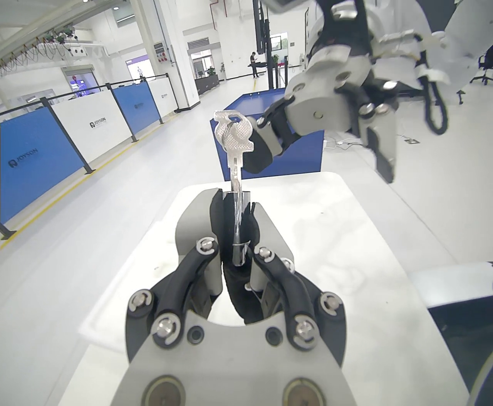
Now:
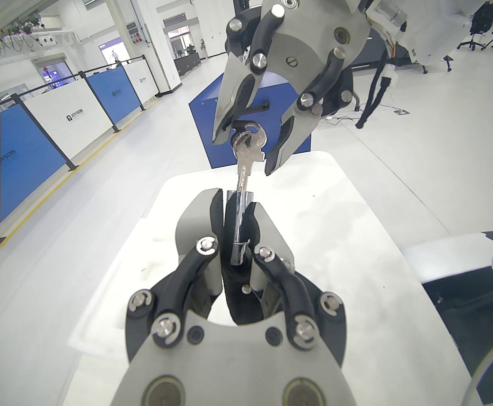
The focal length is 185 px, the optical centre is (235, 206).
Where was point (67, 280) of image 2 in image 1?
[72, 279]
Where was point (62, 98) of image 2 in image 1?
[88, 105]
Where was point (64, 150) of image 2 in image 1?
[83, 154]
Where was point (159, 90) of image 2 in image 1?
[178, 107]
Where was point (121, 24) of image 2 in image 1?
[149, 43]
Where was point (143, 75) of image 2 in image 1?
[165, 92]
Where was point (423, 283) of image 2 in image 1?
[428, 308]
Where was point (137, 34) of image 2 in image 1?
[163, 53]
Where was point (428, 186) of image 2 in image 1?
[437, 214]
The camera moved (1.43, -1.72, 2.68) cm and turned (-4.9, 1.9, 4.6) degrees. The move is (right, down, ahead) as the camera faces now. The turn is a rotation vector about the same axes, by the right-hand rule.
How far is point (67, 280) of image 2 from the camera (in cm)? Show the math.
In image 1: (72, 279)
Lens distortion: too large to triangulate
Depth by eye ~ 121.7 cm
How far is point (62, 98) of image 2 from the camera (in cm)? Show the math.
In image 1: (88, 105)
Lens distortion: too large to triangulate
Depth by eye ~ 265.5 cm
